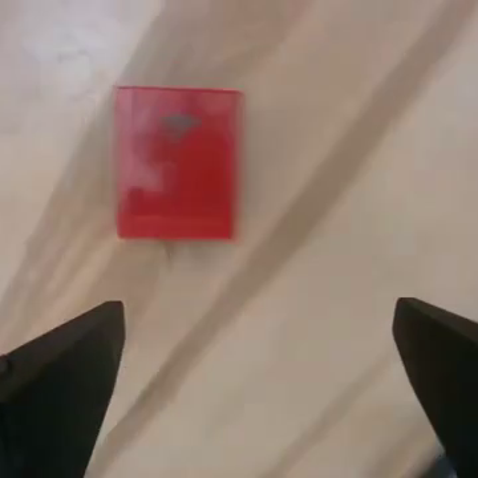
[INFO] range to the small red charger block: 15.1 cm
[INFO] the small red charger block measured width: 4.2 cm
